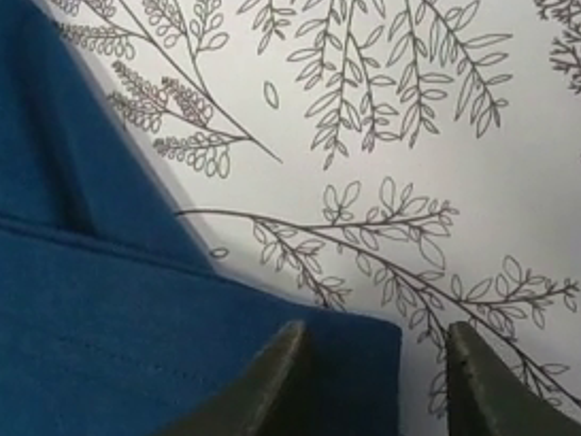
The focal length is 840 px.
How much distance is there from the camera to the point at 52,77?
185 mm

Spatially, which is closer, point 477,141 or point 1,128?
point 477,141

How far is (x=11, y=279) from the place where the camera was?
0.577ft

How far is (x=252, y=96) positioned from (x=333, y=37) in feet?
0.068

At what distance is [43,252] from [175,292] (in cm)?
3.0

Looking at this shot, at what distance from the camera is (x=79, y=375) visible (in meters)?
0.170

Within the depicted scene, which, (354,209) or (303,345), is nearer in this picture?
(303,345)

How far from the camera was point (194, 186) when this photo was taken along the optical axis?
177 millimetres

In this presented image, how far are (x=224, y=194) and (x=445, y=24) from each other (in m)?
0.056

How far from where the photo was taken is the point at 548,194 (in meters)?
0.144

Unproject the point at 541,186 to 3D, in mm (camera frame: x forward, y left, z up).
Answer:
(145, -45, 6)

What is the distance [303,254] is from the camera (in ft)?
0.542

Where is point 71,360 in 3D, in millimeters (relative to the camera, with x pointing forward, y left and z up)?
(171, 43, -28)

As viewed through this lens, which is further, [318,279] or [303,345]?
[318,279]

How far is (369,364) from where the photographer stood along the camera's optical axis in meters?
0.147

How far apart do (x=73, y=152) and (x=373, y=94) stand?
64 millimetres

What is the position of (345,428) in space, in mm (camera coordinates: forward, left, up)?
(147, -10, -37)

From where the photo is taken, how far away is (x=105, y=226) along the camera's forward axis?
173mm

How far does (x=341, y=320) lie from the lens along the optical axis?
0.150 meters

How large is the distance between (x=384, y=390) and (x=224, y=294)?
0.114 ft

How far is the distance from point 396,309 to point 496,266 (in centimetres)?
2.1
